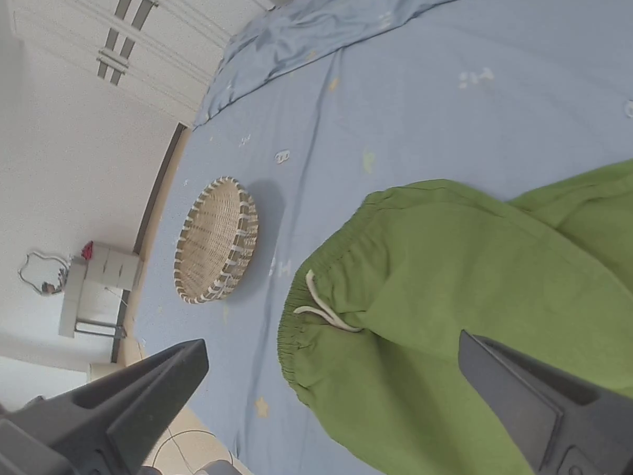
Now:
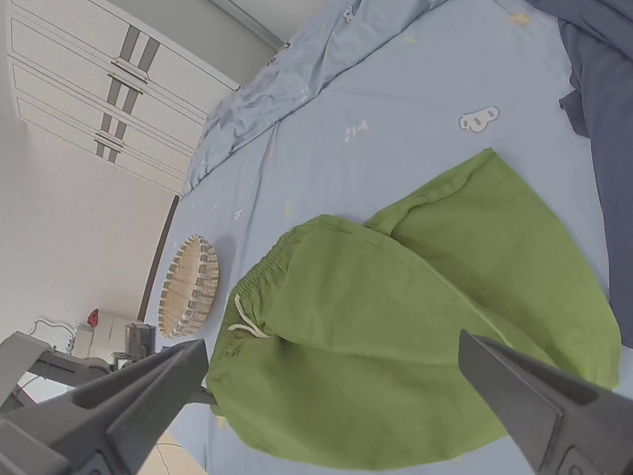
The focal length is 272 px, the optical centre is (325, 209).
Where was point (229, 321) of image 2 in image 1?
[295, 302]
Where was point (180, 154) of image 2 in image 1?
[193, 79]
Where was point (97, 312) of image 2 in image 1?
[92, 245]
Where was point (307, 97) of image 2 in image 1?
[389, 24]
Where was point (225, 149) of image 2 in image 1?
[260, 75]
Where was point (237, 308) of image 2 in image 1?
[308, 287]
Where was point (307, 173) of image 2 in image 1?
[400, 118]
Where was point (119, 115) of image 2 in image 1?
[127, 31]
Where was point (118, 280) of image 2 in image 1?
[115, 211]
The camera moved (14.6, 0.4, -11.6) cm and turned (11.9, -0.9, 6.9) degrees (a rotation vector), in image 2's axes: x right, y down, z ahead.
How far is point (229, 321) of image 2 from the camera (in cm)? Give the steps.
Match in image 1: (295, 302)
Lens distortion: too large to triangulate
Depth: about 42.8 cm
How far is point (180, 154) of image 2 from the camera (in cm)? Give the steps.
Match in image 1: (193, 79)
Lens distortion: too large to triangulate
Depth: about 187.1 cm
